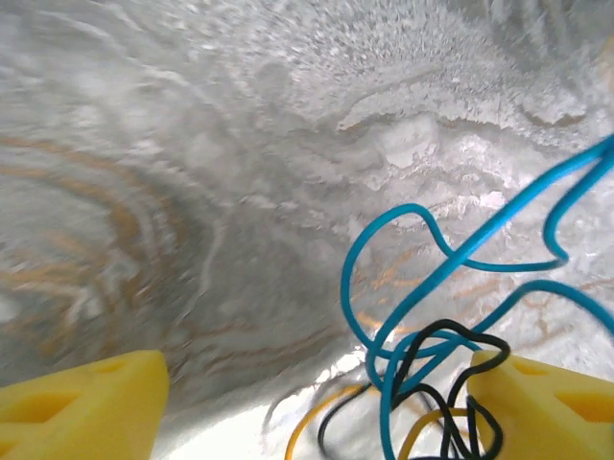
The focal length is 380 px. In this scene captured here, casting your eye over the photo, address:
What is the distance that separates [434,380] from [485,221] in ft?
0.20

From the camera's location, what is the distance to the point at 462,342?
0.14m

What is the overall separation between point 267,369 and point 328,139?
0.07 metres

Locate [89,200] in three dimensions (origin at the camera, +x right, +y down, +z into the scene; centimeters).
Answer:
(-5.5, -0.7, 9.3)

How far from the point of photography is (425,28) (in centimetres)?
13.0

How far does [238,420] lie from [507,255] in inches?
4.47

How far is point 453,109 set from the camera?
0.443ft

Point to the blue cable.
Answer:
[345, 287]

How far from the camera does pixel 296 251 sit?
0.11 m

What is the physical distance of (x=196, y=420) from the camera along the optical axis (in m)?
0.10

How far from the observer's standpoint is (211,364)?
0.344 ft

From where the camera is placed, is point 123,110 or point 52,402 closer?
point 52,402

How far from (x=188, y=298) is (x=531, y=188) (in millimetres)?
135

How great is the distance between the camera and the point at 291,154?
11.3 cm

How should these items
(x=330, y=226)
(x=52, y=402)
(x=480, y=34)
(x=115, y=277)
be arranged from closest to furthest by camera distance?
(x=52, y=402)
(x=115, y=277)
(x=330, y=226)
(x=480, y=34)

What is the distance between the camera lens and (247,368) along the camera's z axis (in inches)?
4.28

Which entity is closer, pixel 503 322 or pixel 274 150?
pixel 274 150

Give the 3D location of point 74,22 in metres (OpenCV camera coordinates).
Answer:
(-0.058, -0.051, 0.091)
